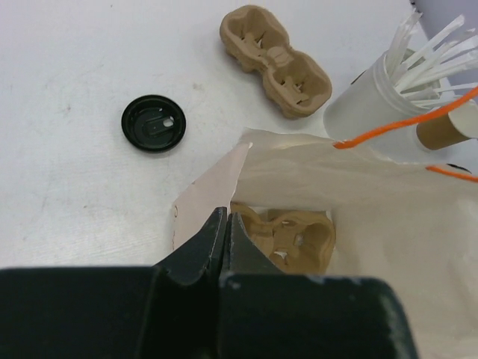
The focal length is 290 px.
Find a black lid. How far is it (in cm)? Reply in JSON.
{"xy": [153, 121], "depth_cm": 43.8}
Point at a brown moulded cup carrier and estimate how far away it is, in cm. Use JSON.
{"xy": [255, 37], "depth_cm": 52.9}
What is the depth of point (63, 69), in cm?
42.8
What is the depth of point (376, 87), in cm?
42.5
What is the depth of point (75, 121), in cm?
41.1
